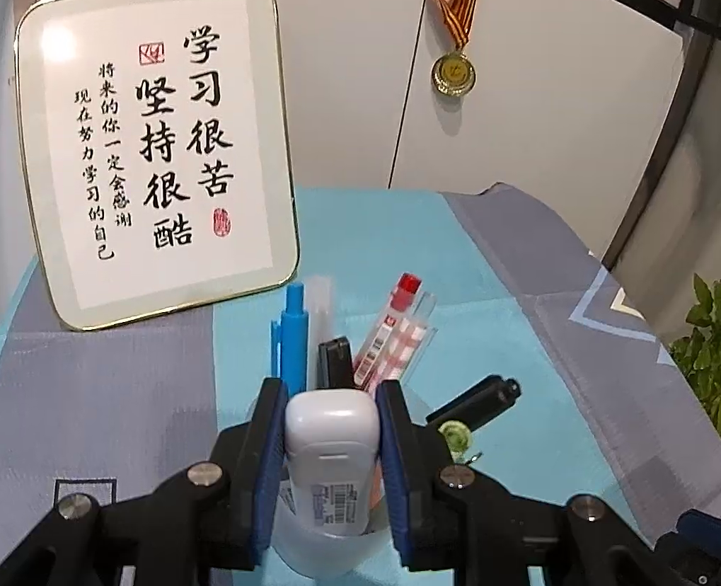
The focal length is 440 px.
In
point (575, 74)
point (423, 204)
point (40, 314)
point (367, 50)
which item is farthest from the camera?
point (575, 74)

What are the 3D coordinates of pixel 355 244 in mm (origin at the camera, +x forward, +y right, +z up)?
(396, -4, 44)

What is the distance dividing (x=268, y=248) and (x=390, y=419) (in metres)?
0.241

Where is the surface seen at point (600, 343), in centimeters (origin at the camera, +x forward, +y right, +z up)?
(34.7, 21.6, -4.6)

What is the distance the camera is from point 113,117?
239 millimetres

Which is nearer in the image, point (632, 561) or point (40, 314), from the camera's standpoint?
point (632, 561)

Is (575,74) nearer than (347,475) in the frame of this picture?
No

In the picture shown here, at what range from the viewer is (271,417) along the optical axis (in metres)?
0.099

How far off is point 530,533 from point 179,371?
247mm

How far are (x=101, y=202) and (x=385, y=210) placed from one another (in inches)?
11.13

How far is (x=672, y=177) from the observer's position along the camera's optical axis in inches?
29.04

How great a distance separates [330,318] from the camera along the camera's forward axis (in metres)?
0.162

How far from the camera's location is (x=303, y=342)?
0.505 ft

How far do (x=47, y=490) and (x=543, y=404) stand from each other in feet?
1.092

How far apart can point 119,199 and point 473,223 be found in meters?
0.350

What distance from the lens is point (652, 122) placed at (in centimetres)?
66.1

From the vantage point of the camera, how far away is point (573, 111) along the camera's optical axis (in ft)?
2.069

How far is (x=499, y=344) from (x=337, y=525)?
23.5 centimetres

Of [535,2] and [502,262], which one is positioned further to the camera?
[535,2]

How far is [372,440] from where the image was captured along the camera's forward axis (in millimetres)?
104

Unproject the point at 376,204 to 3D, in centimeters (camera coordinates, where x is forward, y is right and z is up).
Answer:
(45.7, 1.7, 9.5)

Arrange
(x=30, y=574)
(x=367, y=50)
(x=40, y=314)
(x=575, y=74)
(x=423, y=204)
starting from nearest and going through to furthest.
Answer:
1. (x=30, y=574)
2. (x=40, y=314)
3. (x=423, y=204)
4. (x=367, y=50)
5. (x=575, y=74)

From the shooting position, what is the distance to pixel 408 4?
0.489 metres
